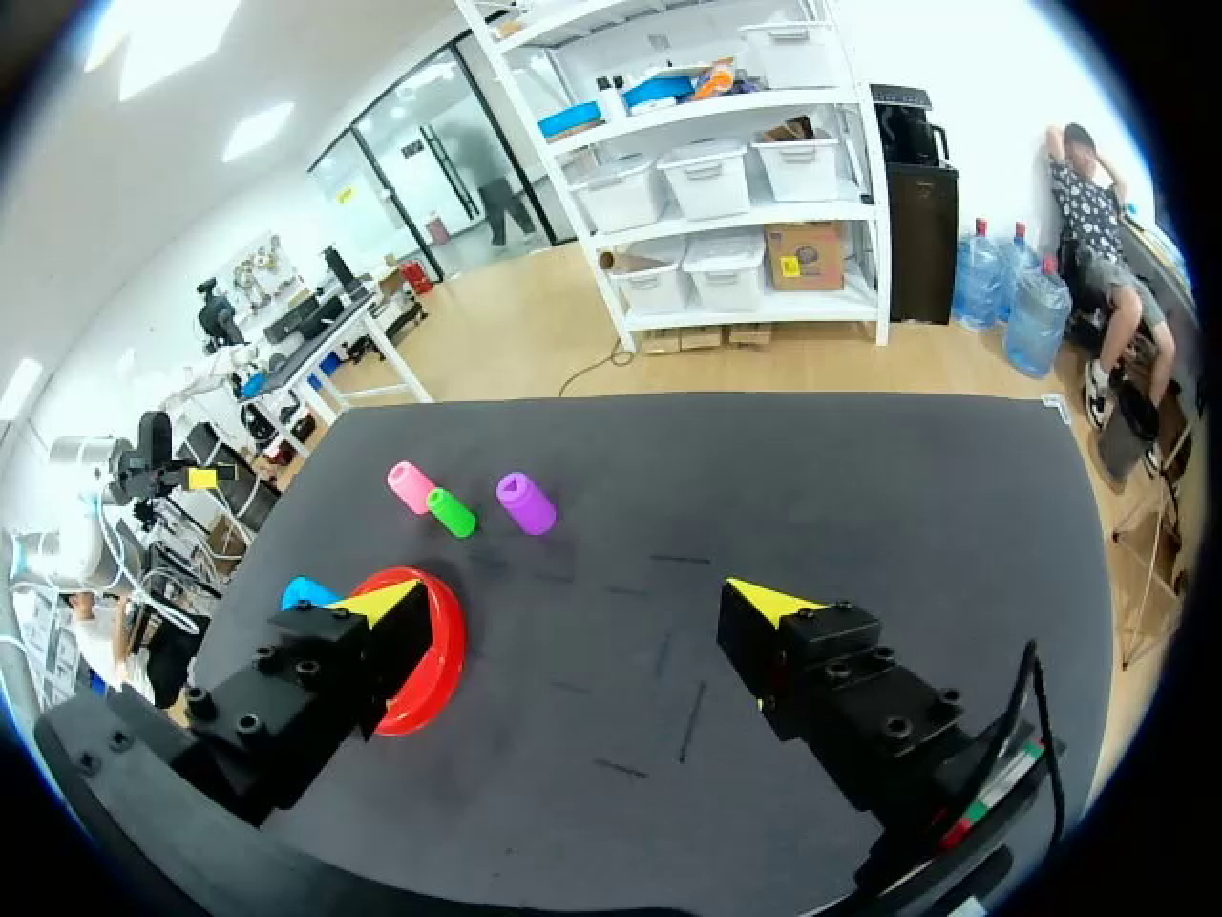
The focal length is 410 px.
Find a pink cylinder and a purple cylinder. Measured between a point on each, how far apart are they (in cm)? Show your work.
Pink cylinder: pixel (405, 478), depth ~ 41.2 cm
Purple cylinder: pixel (520, 495), depth ~ 33.0 cm
Offset in the image plane ~ 14.4 cm
Depth offset = 41.2 - 33.0 = 8.2 cm
Total distance = sqrt(offset in the image plane**2 + depth offset**2) = sqrt(14.4**2 + 8.2**2) = 16.6 cm
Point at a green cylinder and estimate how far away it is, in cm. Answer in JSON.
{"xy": [451, 514], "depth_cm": 37.1}
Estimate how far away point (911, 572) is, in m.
0.20
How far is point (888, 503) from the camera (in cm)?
24.2
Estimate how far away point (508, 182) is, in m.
2.98
